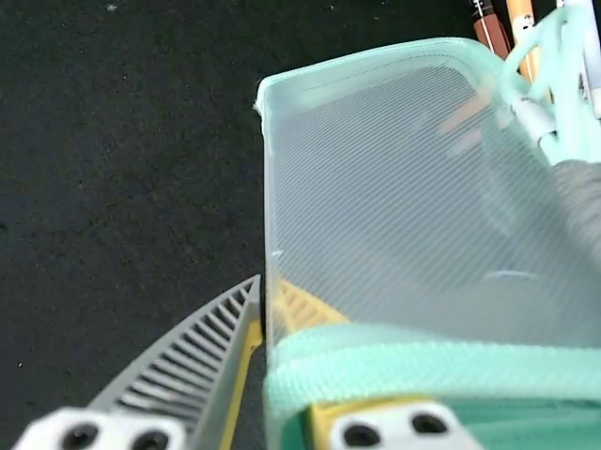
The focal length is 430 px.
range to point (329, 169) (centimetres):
23.7
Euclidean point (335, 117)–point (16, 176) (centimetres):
21.2
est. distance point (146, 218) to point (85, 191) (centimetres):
4.4
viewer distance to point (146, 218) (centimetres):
27.3
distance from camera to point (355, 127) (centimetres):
24.6
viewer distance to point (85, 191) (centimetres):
27.6
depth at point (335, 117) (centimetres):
25.2
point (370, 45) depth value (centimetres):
23.9
